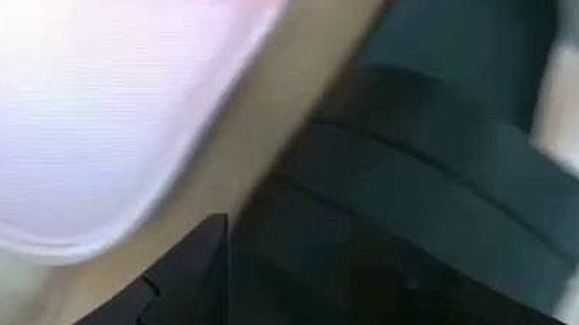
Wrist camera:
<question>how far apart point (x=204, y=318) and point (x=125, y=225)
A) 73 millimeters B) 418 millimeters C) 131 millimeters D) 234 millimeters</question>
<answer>A</answer>
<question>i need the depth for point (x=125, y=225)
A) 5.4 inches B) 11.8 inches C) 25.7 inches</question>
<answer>A</answer>
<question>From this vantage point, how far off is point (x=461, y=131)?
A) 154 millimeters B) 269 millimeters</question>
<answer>A</answer>
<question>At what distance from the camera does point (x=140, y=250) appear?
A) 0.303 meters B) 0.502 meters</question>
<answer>A</answer>
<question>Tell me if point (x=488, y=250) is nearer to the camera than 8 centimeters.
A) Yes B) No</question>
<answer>B</answer>
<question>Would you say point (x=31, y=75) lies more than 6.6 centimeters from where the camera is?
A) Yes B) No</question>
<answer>A</answer>
